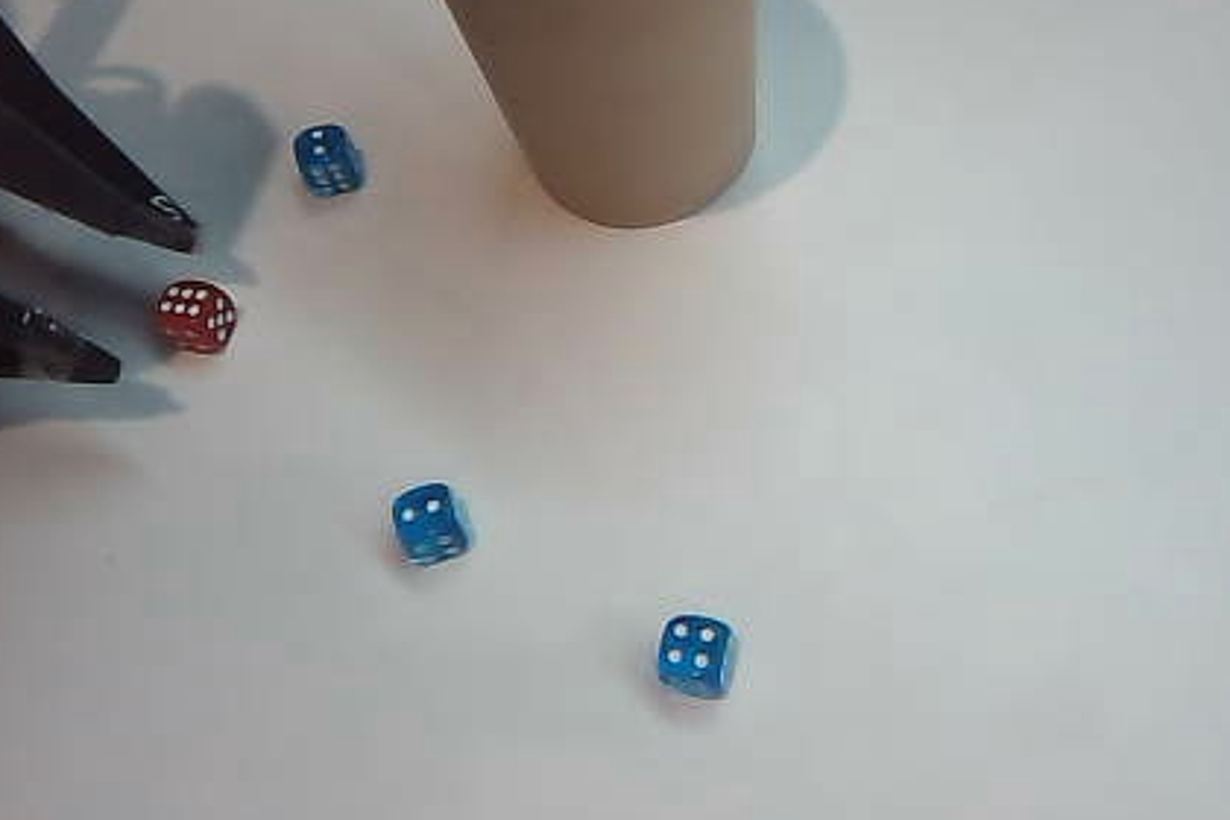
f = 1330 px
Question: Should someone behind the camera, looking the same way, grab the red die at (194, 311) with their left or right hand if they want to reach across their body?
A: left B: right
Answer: B: right

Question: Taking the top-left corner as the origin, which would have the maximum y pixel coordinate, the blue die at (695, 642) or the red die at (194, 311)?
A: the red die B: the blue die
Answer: B: the blue die

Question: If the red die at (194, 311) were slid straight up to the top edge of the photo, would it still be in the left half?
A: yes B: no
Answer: A: yes

